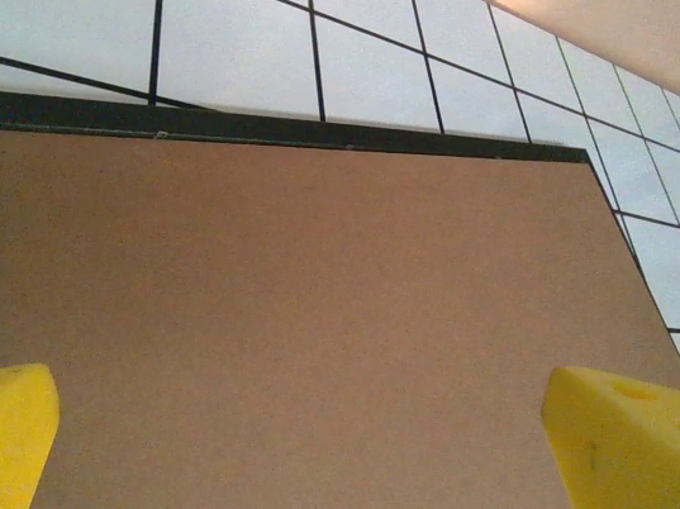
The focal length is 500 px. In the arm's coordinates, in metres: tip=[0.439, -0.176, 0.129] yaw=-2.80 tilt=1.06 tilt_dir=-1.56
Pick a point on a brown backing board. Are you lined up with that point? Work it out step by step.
Brown backing board: at (267, 326)
Where the gripper would land if lowered vertically: (139, 435)
Gap right in the picture: about 0.050 m
Gap up in the picture: about 0.047 m
Picture right, in the arm's axes = (cos(yaw), sin(yaw)) = (cos(-2.80), sin(-2.80)) = (-0.942, -0.335)
Picture up, in the arm's axes = (-sin(yaw), cos(yaw)) = (0.335, -0.942)
Move = gap right * picture right + gap up * picture up = 0.050 * (-0.942, -0.335) + 0.047 * (0.335, -0.942) = (-0.031, -0.061) m
Goal = tip + move = (0.439, -0.176) + (-0.031, -0.061) = (0.408, -0.237) m
Length of the move = sqrt((-0.031)^2 + (-0.061)^2) = 0.068 m
Lined up (within 0.02 m)? 0.068 >= 0.02, so no
